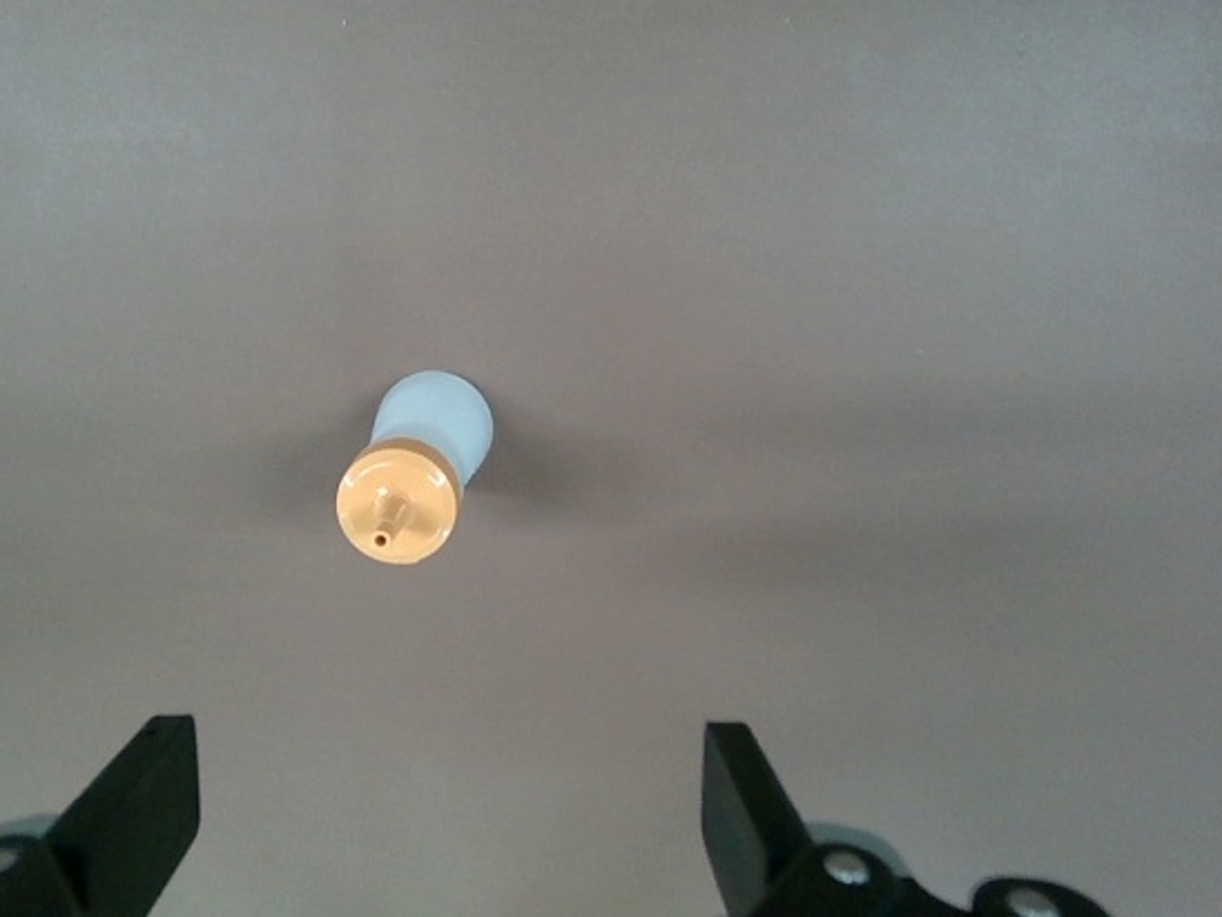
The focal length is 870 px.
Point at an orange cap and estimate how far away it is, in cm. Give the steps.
Pixel: (398, 505)
Opposite edges: (371, 556), (427, 444)
Apparent size = √((427 − 371)² + (556 − 444)²) = 125 px
Physical size ≈ 5.5 cm
Distance from the camera = focal length × physical size / apparent size = 870 × 5.5 / 125 = 38.3 cm
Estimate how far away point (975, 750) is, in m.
0.567
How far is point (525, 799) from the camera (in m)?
0.584
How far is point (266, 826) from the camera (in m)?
0.595
